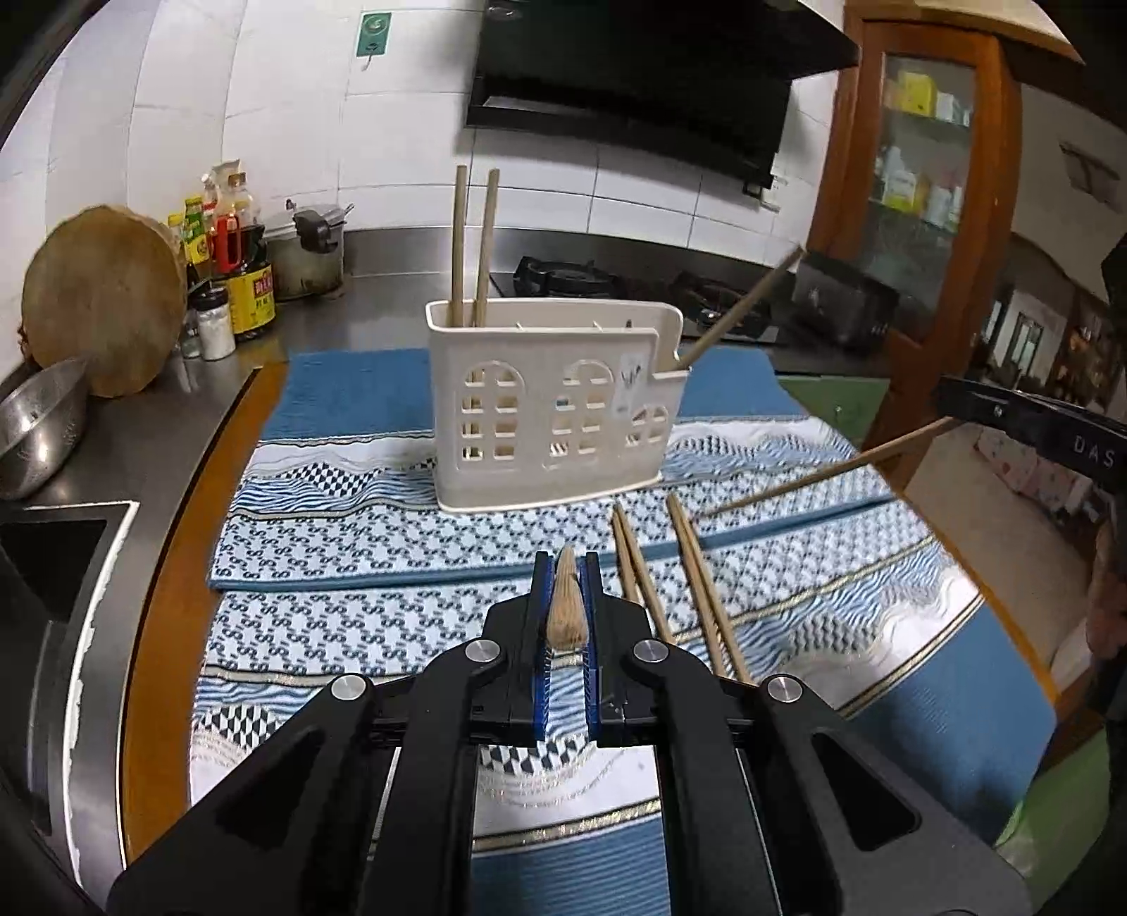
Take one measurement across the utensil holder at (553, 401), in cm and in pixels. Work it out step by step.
Actual span ~ 15.6 cm
Edge pixels: (554, 298), (565, 501)
Span in pixels = sqrt((565 - 554)**2 + (501 - 298)**2) = 203 px
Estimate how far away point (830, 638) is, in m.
0.260
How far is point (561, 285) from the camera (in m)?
0.851
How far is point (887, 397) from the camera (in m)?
1.075
